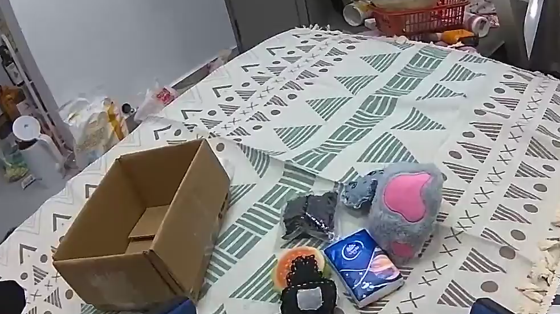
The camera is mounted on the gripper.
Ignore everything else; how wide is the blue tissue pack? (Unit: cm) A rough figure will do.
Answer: 5 centimetres
